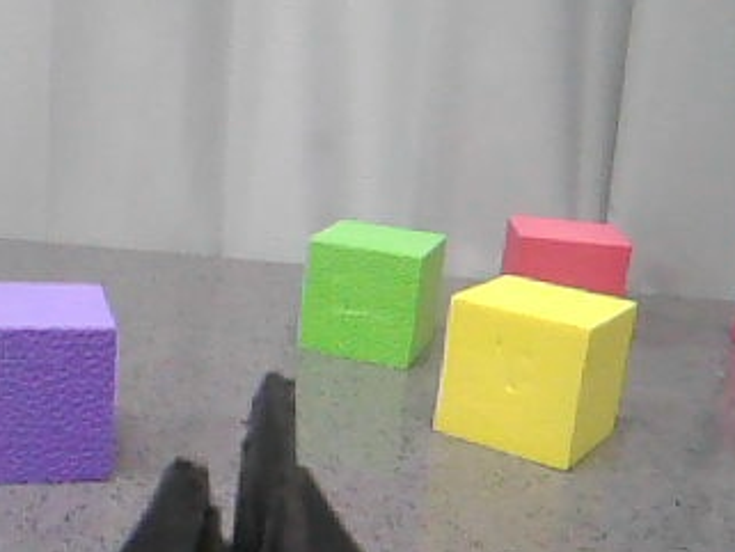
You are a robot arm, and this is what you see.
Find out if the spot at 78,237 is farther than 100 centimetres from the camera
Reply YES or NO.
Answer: NO.
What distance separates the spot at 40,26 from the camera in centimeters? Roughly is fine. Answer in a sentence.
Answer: I'd say 72 centimetres.
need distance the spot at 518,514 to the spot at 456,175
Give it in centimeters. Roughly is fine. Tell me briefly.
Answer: Best guess: 38 centimetres.
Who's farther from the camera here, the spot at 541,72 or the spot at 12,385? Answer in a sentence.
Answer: That would be the spot at 541,72.
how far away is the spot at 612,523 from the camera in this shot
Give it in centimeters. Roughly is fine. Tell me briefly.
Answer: Estimated at 43 centimetres.
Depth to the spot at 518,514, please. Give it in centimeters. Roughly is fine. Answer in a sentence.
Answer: The camera is 42 centimetres from the spot at 518,514.
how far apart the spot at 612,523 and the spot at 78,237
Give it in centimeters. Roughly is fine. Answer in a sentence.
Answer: They're about 45 centimetres apart.
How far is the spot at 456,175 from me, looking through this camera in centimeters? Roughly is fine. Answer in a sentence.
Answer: The spot at 456,175 sits about 77 centimetres away.
